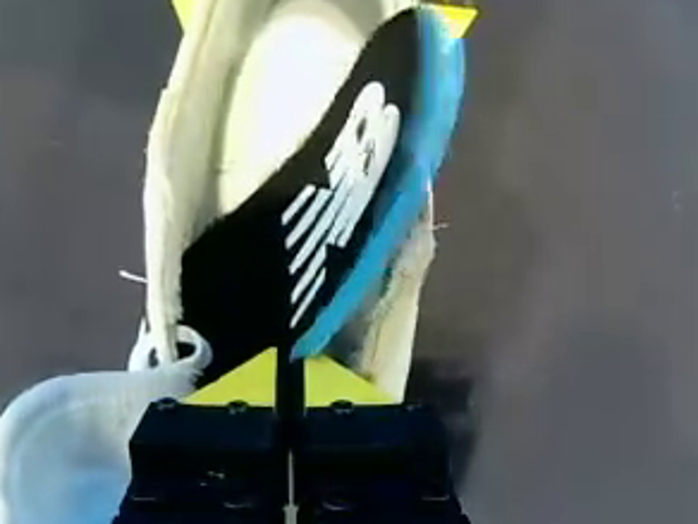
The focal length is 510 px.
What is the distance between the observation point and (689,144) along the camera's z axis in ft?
0.72

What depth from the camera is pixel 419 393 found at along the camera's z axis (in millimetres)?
219

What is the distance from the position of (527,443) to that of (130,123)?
0.24m

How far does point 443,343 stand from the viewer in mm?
218

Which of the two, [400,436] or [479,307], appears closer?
[400,436]

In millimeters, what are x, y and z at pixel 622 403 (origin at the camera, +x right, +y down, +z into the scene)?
(138, 77, 223)

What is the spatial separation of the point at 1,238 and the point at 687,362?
14.21 inches

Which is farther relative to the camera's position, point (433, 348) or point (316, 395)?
point (433, 348)

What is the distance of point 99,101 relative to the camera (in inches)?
8.25

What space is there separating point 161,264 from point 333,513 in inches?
2.79

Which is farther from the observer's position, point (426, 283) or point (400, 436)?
point (426, 283)

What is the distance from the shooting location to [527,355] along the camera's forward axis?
22.0 centimetres

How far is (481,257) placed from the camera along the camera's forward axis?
0.715 ft

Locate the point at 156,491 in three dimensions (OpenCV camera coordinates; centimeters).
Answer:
(-3.0, 3.9, 7.3)

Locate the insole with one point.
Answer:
(319, 206)

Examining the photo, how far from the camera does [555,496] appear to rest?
0.731ft

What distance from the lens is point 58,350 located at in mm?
212

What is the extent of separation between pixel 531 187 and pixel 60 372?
238 millimetres
